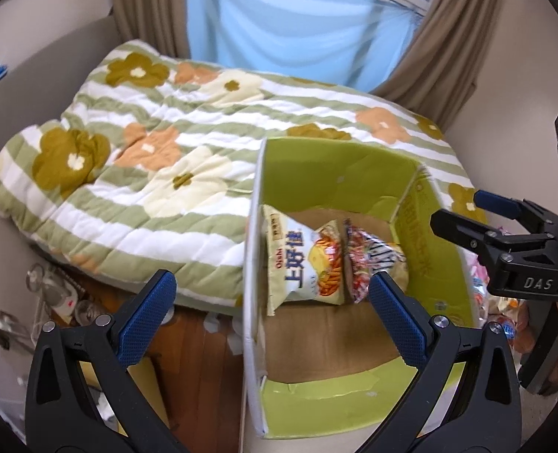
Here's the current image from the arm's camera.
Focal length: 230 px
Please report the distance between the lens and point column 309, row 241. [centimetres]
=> 24.5 centimetres
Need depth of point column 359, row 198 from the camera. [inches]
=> 13.3 inches
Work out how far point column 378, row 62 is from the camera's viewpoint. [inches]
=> 39.6 inches
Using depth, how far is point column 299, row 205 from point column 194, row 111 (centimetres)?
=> 65.5 centimetres
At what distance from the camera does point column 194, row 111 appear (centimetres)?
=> 72.9 centimetres
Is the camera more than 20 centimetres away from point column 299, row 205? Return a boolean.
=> true
